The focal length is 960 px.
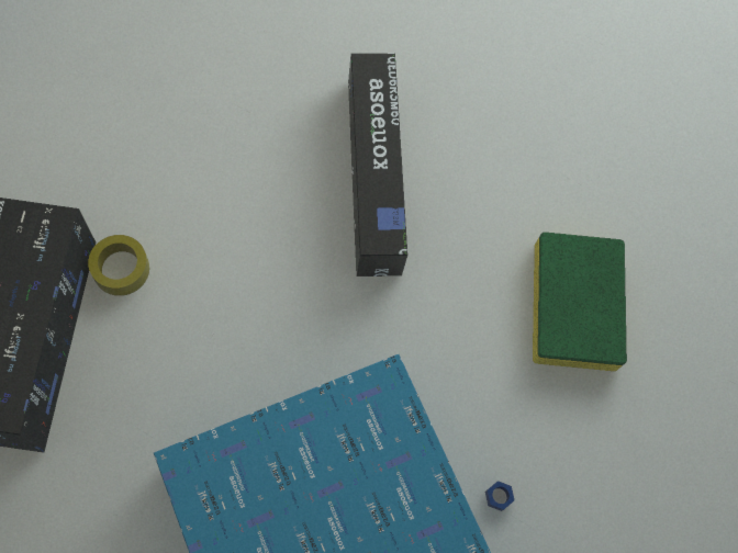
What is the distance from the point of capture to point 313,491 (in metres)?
0.685

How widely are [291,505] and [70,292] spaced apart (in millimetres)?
243

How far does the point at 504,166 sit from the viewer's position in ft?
2.803

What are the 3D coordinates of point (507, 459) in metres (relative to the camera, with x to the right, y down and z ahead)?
(0.109, 0.144, 0.762)

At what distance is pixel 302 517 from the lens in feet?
2.225

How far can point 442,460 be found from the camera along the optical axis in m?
0.700

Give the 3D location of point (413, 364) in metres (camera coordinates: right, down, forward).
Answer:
(0.036, 0.072, 0.784)

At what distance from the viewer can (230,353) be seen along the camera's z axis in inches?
30.54

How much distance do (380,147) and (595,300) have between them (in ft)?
0.709

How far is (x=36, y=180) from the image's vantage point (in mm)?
818

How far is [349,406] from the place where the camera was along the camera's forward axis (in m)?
0.709

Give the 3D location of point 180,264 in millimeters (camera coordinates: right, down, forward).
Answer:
(-158, -10, 800)

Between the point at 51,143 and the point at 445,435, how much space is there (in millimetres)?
423

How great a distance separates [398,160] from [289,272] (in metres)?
0.130

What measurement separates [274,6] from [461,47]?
0.591 ft

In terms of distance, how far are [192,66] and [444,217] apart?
268 millimetres

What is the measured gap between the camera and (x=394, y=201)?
2.565ft

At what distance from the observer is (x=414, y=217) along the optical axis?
32.69 inches
